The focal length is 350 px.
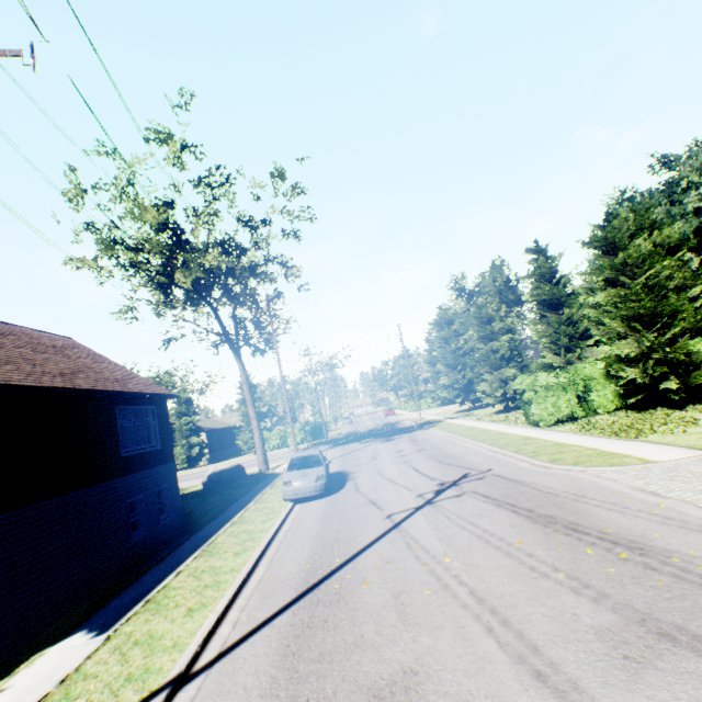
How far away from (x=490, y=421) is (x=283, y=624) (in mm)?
22010

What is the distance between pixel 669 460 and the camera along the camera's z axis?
9.19 m

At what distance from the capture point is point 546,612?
15.5 ft

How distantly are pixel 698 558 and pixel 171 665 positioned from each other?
7905 millimetres

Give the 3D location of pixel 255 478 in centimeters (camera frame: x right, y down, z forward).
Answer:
(-637, 848, 2330)

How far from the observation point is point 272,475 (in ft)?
73.7

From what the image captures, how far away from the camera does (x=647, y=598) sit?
456 cm

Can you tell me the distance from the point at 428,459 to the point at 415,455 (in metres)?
1.75

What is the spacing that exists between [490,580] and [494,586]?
0.56 feet

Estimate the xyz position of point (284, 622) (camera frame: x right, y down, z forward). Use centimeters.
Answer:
(-111, 456, 589)

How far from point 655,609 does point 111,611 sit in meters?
9.82

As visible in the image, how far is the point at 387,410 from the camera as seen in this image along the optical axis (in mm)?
64125

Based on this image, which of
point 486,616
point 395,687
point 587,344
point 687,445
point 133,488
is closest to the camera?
point 395,687

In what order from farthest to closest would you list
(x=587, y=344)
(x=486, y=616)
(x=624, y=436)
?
(x=587, y=344)
(x=624, y=436)
(x=486, y=616)

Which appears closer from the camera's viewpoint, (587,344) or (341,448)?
(587,344)

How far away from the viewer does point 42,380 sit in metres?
11.5

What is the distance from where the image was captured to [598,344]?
24516 millimetres

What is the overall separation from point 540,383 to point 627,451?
783 cm

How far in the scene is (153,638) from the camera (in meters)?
6.08

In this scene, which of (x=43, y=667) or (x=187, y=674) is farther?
(x=43, y=667)

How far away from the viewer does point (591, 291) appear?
32.1m

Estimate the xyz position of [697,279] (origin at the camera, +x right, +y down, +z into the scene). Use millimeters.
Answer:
(21737, -4513, 22047)

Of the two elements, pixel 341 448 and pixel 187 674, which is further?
pixel 341 448
